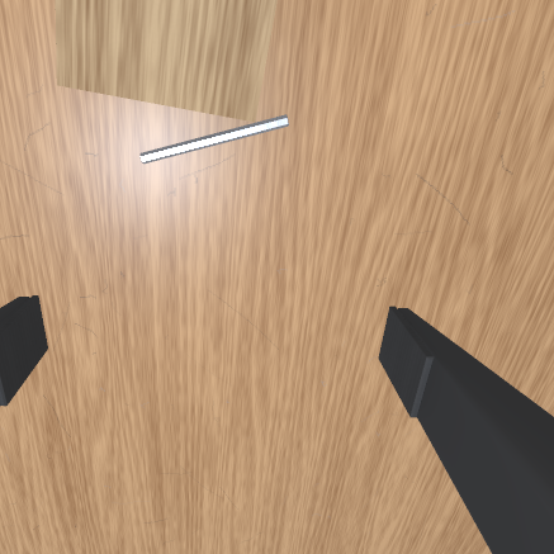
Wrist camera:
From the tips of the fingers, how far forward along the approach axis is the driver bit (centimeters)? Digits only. 9.0
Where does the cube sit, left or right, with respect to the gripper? left
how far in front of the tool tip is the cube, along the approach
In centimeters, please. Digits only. 3.3
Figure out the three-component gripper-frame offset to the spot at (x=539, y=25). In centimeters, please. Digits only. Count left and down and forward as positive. [-12.6, -8.5, 9.0]
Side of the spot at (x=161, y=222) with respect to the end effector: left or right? left
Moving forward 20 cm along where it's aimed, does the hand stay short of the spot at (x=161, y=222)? No
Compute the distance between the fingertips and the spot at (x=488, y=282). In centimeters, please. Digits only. 16.7
